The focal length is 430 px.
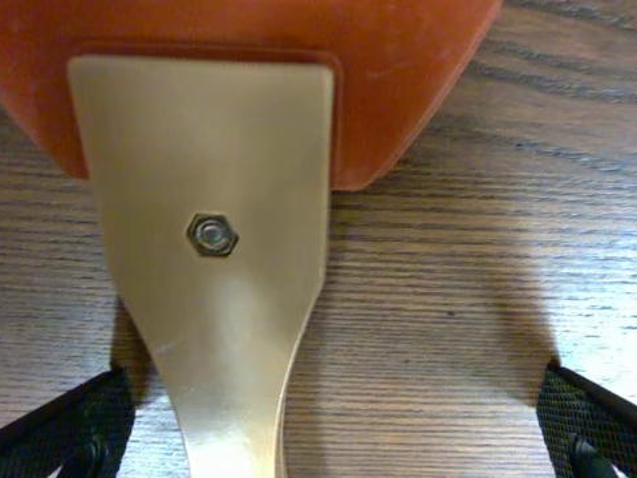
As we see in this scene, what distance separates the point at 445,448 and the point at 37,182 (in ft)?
0.343

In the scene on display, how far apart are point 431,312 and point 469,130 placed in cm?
3.7

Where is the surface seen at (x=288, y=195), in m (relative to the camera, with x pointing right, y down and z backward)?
(-0.004, -0.006, -0.061)

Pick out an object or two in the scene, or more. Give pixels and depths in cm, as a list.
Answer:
- brass blade [211,264]: 6.6 cm

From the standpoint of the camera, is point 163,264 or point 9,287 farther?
point 9,287

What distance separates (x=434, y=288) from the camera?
0.085 meters

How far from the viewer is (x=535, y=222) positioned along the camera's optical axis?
7.8 cm

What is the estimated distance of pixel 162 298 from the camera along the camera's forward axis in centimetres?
6.8

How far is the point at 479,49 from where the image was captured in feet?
0.220

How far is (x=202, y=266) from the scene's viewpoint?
66 millimetres

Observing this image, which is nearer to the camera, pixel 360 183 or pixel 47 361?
pixel 360 183

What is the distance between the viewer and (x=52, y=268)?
88mm

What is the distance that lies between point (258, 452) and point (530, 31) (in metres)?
0.087

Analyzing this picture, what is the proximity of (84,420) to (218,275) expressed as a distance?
0.041 metres

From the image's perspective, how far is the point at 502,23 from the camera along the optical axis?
2.57 inches

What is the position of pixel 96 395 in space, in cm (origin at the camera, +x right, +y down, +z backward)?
(-4.2, 3.0, -8.4)

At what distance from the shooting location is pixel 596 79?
68 mm
